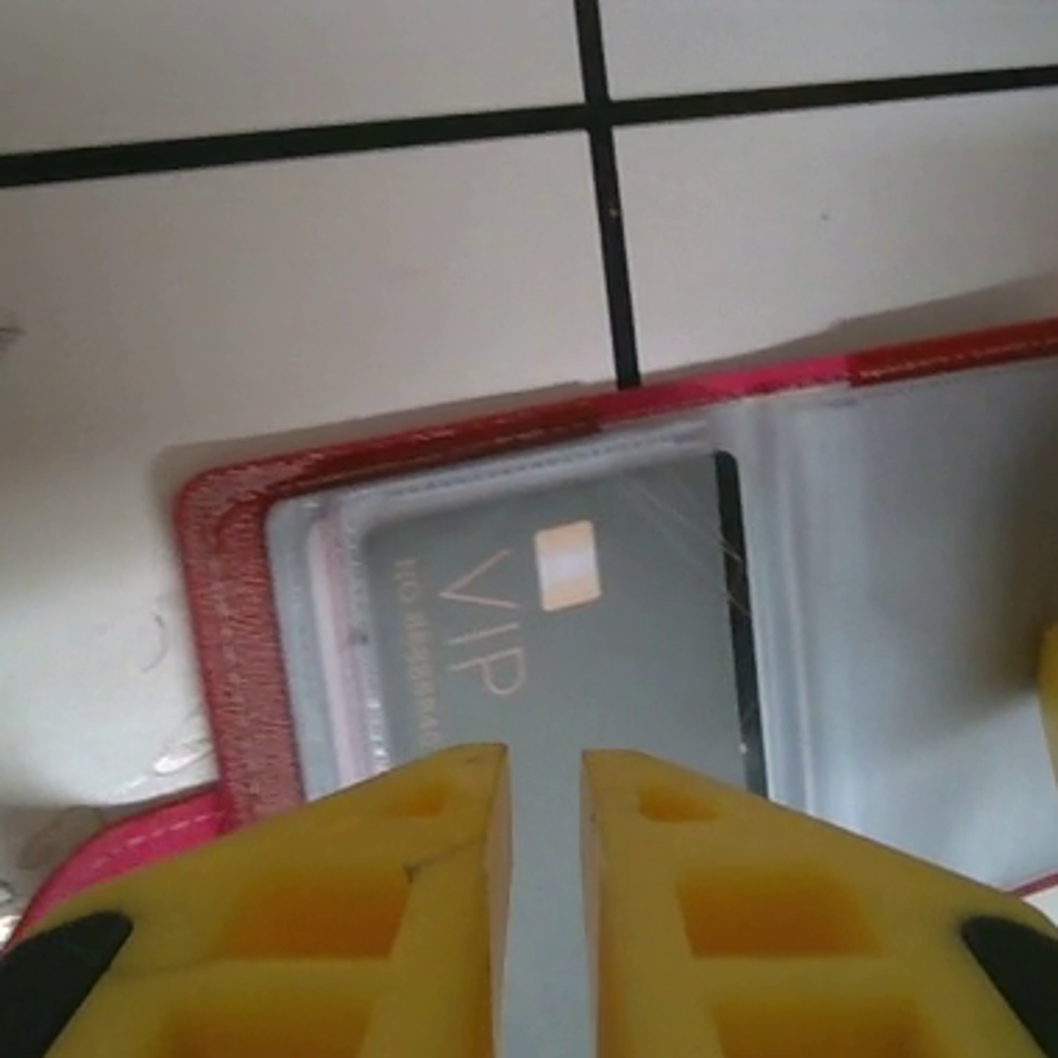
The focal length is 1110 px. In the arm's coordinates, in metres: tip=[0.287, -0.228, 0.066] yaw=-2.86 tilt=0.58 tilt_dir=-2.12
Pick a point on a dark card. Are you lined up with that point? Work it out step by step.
Dark card: at (549, 633)
Spot straight below the gripper: (356, 629)
Offset right in the picture ≈ 0.025 m
Offset up in the picture ≈ -0.002 m
Picture right, in the arm's axes = (cos(yaw), sin(yaw)) = (cos(-2.86), sin(-2.86)) = (-0.961, -0.278)
Picture up, in the arm's axes = (-sin(yaw), cos(yaw)) = (0.278, -0.961)
Move = offset right × picture right + offset up × picture up = 0.025 × (-0.961, -0.278) + (-0.002) × (0.278, -0.961) = (-0.025, -0.005) m
New position = tip + move = (0.287, -0.228) + (-0.025, -0.005) = (0.262, -0.233) m
Distance to move = √((-0.025)² + (-0.005)²) = 0.025 m
Lined up (within 0.02 m)? 0.025 ≥ 0.02, so no
